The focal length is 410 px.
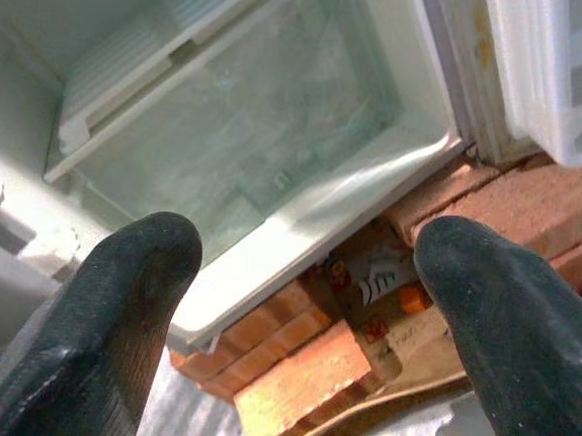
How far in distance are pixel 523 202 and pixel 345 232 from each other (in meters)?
0.20

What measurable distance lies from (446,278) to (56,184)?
0.44 metres

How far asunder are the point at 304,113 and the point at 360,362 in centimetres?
34.9

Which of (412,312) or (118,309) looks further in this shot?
(412,312)

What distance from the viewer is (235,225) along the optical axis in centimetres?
55.8

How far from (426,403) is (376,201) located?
0.30 metres

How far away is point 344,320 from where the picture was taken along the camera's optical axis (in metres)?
0.63

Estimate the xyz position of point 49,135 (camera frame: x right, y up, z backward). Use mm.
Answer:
(-293, 100, -485)

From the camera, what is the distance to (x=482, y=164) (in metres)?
0.50

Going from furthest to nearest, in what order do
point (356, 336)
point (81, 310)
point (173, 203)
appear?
point (356, 336) > point (173, 203) > point (81, 310)

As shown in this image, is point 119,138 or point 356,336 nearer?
point 119,138

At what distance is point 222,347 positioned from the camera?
22.55 inches

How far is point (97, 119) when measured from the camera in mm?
411

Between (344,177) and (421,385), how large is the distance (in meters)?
0.28

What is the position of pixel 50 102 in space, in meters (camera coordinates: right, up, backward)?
(-0.325, 0.155, -0.538)

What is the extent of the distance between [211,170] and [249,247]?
0.12 metres

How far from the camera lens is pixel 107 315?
0.06 meters

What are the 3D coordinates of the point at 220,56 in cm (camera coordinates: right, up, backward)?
(-7.5, 17.1, -42.6)

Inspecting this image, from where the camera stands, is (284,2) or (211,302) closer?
(284,2)

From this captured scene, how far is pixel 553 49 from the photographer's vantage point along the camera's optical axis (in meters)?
0.28

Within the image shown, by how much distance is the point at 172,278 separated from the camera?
3.49 inches

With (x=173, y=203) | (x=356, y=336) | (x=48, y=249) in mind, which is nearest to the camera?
(x=48, y=249)

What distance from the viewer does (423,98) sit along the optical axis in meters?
0.49
